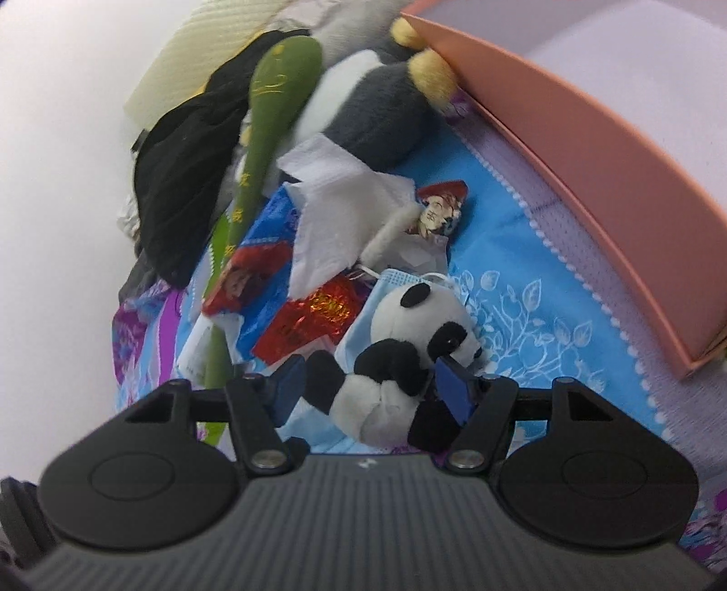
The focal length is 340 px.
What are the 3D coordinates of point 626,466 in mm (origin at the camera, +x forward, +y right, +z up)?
(43, 50, -36)

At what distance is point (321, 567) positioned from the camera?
0.107 feet

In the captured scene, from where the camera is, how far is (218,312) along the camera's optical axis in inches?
10.54

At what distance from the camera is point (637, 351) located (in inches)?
4.84

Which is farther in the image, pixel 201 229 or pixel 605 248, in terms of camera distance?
pixel 201 229

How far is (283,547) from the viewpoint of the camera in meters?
0.035

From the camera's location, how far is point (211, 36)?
125.3 cm

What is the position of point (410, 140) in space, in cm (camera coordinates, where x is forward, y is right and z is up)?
(27.4, 3.5, 12.2)

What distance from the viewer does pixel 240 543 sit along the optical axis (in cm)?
3.5

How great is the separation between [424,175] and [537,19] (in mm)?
230

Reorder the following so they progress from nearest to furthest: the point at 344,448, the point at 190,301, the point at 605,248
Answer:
the point at 605,248, the point at 344,448, the point at 190,301

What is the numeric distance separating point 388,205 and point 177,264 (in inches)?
19.33

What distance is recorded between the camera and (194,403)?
7.7 centimetres

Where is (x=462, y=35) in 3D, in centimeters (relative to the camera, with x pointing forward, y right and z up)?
(14.8, 5.2, 13.9)

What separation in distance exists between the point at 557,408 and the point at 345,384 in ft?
0.442

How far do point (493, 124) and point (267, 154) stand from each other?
0.729 ft

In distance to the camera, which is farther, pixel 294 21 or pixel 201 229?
pixel 294 21

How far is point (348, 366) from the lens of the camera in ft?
0.640

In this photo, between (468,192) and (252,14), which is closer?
(468,192)

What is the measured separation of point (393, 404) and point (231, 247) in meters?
0.237

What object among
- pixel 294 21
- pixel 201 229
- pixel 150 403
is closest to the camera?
pixel 150 403

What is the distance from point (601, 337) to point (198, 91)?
1.961m

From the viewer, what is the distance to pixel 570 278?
0.541 feet
